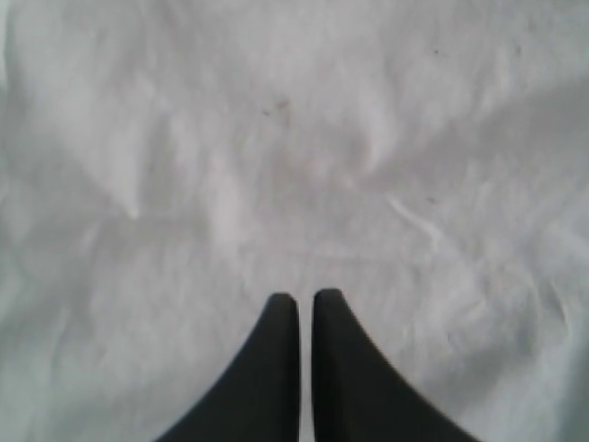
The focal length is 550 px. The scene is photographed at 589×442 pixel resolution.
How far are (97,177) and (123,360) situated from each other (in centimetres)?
6.6

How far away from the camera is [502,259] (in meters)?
0.15

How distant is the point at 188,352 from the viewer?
188 millimetres

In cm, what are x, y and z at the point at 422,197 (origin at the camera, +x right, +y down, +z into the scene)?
(3.6, -0.6, 15.4)

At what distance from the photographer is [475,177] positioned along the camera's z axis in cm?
14.9

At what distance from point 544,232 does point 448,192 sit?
0.03m

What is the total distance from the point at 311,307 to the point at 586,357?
8.0 cm

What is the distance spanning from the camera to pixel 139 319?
0.20 meters

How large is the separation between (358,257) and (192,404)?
7.4 centimetres

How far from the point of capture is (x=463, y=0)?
0.15m

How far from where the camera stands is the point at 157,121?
7.66 inches

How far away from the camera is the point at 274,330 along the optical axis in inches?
3.92

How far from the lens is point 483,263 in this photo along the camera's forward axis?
0.15 metres

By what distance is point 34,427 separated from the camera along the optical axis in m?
0.22

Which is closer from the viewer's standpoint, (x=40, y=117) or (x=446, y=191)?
(x=446, y=191)

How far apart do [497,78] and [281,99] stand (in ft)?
0.21

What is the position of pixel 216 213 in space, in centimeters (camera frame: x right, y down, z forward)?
(-2.6, -0.2, 18.5)

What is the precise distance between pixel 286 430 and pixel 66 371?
0.17m

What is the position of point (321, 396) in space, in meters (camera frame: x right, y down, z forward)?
(0.004, 0.028, 0.091)

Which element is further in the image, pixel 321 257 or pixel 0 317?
pixel 0 317

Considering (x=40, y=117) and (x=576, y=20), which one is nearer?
(x=576, y=20)
